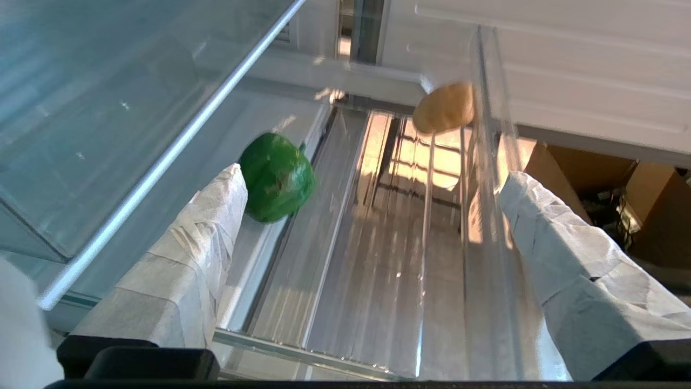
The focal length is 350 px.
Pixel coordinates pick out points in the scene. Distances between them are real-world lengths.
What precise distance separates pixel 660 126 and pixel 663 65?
0.384 ft

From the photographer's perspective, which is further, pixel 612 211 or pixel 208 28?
pixel 612 211

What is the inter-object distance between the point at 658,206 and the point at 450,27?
1077 millimetres

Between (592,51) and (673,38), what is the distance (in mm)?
101

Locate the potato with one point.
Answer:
[444,107]

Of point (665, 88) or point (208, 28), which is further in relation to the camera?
point (665, 88)

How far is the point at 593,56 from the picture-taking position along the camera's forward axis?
0.50 m

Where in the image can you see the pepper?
(276, 178)

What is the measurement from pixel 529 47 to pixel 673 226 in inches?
37.84

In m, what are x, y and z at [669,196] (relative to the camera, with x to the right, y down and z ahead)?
(1.017, -0.005, 1.072)

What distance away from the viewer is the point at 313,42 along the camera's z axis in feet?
1.71

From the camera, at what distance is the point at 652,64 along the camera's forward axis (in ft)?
1.66

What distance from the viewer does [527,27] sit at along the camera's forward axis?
483 millimetres

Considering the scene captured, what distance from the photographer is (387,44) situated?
0.51 meters

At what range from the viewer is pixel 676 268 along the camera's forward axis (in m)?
0.99

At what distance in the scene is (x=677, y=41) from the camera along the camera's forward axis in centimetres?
48.3

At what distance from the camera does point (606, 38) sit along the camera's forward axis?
48.5cm

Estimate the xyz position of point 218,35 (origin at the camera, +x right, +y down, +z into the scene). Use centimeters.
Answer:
(-13.6, -18.1, 39.1)
